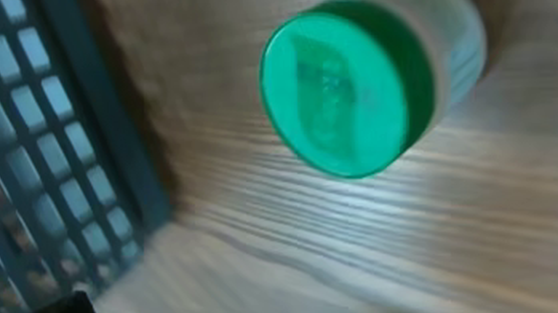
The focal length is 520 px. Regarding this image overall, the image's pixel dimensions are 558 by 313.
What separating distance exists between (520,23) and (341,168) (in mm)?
102

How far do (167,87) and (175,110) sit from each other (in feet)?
0.062

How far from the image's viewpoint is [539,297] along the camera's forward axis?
0.880ft

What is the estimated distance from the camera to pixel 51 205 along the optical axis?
1.262ft

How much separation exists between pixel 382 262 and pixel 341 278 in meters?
0.045

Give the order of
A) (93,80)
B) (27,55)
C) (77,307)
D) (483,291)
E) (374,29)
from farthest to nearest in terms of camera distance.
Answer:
(93,80), (27,55), (483,291), (374,29), (77,307)

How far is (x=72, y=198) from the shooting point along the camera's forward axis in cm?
39.7

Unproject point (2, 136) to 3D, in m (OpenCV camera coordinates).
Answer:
(-0.179, -0.014, 0.363)

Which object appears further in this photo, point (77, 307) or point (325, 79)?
point (325, 79)

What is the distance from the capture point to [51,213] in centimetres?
38.4

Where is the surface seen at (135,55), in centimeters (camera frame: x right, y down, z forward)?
(-10.6, -7.7, 40.2)

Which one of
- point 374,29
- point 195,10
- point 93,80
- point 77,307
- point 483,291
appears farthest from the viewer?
point 93,80

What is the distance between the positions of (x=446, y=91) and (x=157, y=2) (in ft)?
0.781

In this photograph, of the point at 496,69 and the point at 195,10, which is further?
the point at 195,10

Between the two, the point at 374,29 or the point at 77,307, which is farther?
the point at 374,29

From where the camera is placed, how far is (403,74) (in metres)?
0.167

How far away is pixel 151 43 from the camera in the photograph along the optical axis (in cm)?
38.5

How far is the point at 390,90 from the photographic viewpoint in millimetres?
170

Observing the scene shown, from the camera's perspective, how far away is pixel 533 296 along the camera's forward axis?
0.888 ft

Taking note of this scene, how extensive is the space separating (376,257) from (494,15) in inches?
6.98

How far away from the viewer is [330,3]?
17.8 cm

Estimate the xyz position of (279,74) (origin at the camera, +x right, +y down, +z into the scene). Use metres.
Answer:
(0.001, -0.032, 0.199)

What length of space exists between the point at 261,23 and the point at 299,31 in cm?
13.0
